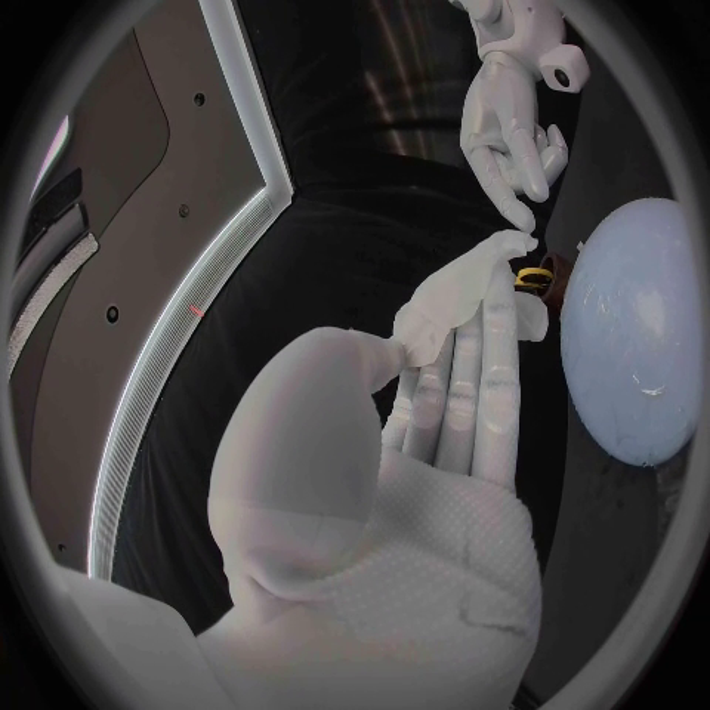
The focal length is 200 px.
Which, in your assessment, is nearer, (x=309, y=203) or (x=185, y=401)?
(x=185, y=401)

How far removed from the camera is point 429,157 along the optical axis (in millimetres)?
901

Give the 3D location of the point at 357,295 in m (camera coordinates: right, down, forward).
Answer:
(0.001, -0.226, 0.897)

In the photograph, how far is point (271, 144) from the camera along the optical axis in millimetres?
1073

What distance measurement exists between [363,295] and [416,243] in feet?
1.208

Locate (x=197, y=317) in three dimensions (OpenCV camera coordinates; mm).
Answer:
(-1066, -213, 1085)

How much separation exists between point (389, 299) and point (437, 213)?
553 millimetres

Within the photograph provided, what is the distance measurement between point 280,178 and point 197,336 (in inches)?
43.50

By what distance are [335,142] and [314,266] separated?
760mm

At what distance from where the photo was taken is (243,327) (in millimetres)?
993

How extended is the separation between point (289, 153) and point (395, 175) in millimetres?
853

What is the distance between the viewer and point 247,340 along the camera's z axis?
3.114 ft

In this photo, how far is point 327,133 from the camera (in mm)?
1018

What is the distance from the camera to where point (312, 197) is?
4.411ft

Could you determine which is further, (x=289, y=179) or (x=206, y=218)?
(x=289, y=179)

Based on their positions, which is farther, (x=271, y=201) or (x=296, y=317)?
(x=271, y=201)

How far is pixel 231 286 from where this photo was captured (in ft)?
3.823

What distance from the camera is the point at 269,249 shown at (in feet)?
3.989

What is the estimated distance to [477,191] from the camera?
867mm

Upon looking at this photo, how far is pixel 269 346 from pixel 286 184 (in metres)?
1.131

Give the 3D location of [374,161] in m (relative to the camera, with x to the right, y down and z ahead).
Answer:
(0.115, -0.995, 1.047)
